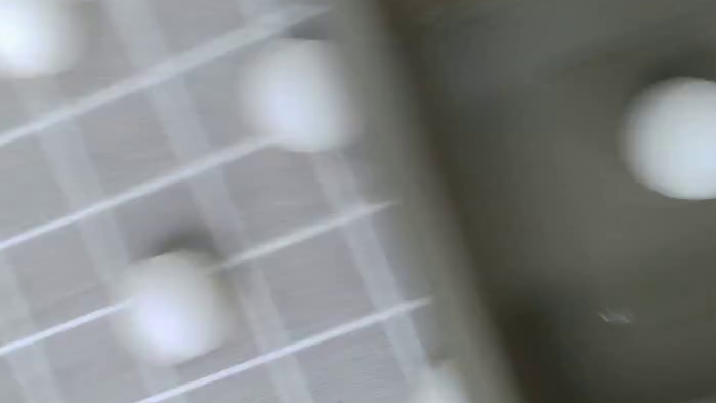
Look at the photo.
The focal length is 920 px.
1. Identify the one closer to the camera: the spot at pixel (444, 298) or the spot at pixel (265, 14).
spot at pixel (444, 298)
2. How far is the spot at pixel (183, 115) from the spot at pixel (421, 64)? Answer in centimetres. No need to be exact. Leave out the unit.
9
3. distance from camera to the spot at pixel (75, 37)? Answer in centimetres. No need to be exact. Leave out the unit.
35
